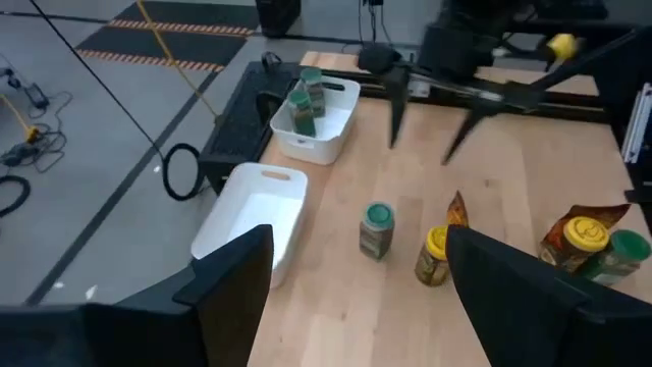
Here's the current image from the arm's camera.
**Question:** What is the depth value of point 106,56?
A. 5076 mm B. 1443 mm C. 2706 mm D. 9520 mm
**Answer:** C.

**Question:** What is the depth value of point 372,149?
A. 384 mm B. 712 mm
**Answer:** B.

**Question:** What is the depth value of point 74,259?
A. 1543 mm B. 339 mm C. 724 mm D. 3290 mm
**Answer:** A.

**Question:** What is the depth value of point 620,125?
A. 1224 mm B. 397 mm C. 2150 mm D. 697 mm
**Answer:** D.

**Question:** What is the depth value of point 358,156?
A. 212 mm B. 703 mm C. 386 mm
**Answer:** B.

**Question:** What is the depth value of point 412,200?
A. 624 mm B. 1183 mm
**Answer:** A.

